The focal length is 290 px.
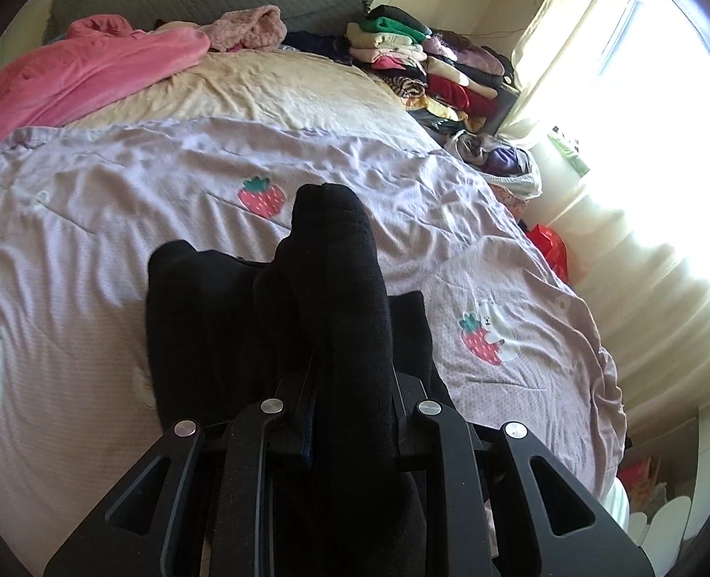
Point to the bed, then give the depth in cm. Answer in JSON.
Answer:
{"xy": [118, 212], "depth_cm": 21.6}

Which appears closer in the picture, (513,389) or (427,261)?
(513,389)

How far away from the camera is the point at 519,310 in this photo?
1.160ft

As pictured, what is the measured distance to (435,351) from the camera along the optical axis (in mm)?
268

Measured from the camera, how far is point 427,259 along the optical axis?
33.2 cm

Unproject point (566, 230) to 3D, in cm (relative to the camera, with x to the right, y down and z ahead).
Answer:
(116.8, -31.6, 123.6)

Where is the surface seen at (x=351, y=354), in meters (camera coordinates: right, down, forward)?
(-0.001, 0.021, 0.090)

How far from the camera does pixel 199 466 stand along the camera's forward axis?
2.15 inches

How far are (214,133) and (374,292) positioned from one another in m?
0.399

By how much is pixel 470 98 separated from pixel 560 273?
1095 mm

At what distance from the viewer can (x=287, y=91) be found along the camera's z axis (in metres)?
0.610

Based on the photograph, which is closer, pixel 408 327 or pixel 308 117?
pixel 408 327

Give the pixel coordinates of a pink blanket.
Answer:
(81, 73)

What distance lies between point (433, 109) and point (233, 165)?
4.572 ft

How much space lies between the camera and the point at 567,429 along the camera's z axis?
0.265m

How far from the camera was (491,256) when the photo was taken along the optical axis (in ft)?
1.268

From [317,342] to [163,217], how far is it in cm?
24.5

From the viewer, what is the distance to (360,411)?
3.12 inches

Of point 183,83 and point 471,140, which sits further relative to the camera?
point 471,140
